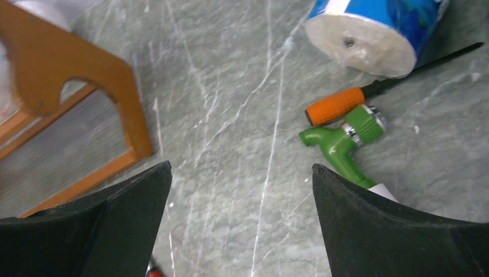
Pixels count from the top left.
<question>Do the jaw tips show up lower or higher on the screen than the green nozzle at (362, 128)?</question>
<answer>Lower.</answer>
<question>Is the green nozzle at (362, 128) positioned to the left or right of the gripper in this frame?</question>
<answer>Right.</answer>
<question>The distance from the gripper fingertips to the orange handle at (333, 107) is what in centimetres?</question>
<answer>16.9 cm.</answer>
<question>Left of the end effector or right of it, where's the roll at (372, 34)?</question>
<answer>Right.</answer>
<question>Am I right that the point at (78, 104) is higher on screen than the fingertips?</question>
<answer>Yes.</answer>
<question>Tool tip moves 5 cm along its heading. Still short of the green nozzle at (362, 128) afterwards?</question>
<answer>Yes.</answer>
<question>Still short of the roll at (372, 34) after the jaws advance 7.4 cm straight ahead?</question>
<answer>Yes.</answer>
